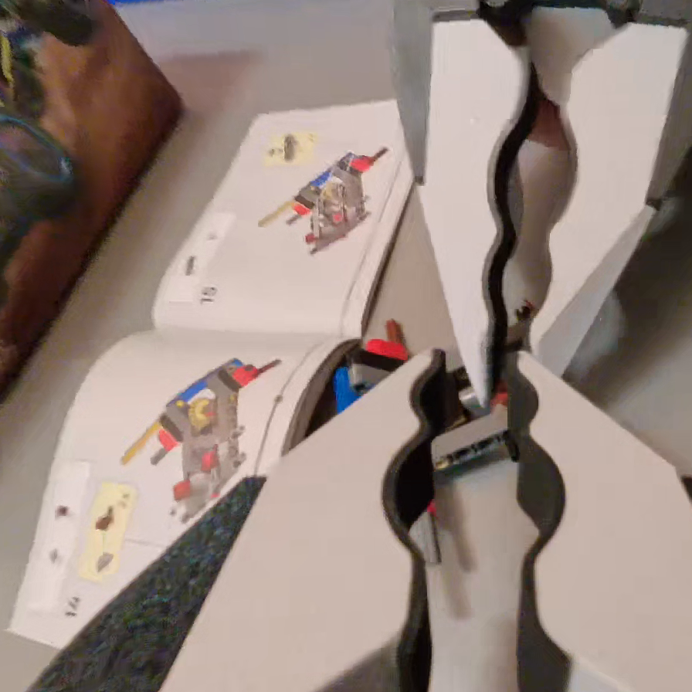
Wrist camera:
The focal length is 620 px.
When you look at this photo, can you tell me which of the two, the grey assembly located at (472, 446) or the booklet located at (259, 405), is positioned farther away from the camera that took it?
the booklet
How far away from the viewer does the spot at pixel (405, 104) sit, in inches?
7.0 inches
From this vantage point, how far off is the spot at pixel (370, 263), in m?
0.264 metres
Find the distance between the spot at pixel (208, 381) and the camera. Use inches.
9.5 inches
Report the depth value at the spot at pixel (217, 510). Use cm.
9.3 centimetres
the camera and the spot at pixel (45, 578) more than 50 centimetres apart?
no
